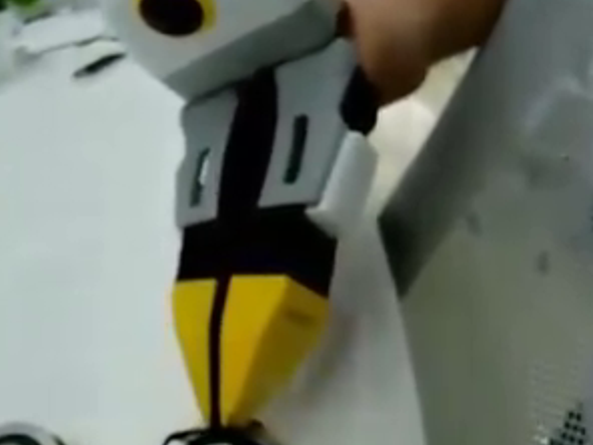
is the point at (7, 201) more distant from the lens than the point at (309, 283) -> yes
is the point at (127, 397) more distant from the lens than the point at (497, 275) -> no
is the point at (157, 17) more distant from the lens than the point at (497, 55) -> no
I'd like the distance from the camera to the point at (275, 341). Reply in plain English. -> The image puts the point at (275, 341) at a depth of 11.8 cm.
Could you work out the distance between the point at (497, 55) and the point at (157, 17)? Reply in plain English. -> As the crow flies, the point at (497, 55) to the point at (157, 17) is 17.8 cm.
